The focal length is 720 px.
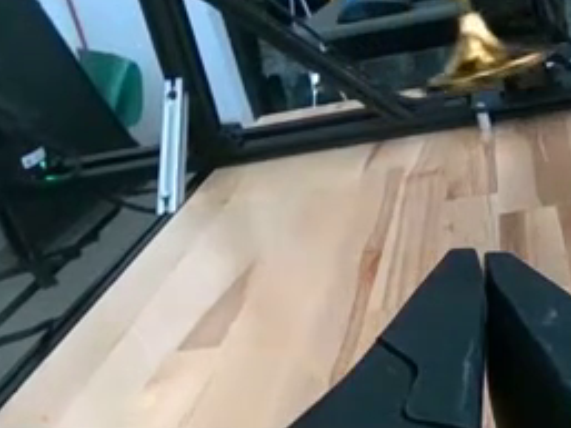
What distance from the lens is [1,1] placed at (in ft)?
9.89

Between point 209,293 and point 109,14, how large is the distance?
10.625ft

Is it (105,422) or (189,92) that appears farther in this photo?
(189,92)

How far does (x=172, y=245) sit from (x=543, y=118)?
38.0 centimetres

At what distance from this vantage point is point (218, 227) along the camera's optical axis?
2.210 ft

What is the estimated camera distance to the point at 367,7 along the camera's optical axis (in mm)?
1155

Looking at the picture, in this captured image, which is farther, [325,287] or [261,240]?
[261,240]

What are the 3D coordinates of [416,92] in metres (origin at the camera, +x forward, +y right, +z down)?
(0.892, 0.166, -0.155)

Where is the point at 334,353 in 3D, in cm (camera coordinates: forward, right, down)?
(44.1, 3.1, 8.3)

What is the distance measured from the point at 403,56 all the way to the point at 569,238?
2.173 feet

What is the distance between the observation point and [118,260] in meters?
0.67

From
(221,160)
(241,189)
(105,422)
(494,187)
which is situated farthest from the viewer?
(221,160)

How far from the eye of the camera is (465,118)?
738 mm

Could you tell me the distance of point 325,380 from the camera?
41.9 cm

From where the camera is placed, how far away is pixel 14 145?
91.5 cm

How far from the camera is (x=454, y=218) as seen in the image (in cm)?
55.4

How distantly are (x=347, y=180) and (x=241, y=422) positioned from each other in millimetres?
326

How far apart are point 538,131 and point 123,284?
39.6 centimetres

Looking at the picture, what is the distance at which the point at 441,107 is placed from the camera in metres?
0.75

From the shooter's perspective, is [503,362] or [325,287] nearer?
[503,362]

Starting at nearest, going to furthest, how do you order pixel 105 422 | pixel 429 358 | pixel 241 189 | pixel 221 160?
pixel 429 358 < pixel 105 422 < pixel 241 189 < pixel 221 160

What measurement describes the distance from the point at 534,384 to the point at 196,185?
29.35 inches

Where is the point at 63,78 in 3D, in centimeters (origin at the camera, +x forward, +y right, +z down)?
(324.6, -92.1, -58.3)
